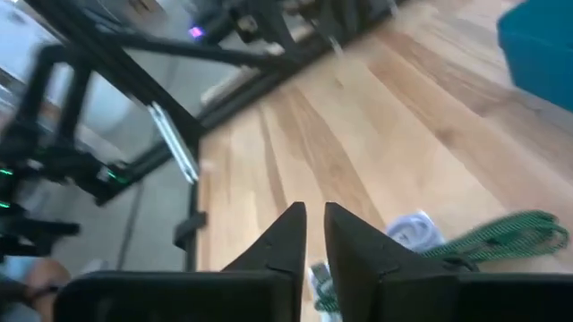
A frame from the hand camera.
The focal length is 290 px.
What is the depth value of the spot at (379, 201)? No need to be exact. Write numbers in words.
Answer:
eleven inches
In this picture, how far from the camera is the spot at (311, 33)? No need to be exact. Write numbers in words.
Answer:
twenty-one inches
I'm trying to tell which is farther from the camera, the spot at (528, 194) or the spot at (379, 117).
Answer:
the spot at (379, 117)
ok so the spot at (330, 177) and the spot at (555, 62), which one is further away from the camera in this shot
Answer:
the spot at (330, 177)
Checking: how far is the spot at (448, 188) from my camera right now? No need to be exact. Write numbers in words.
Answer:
ten inches
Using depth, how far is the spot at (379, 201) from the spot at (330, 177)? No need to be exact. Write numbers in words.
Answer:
three inches
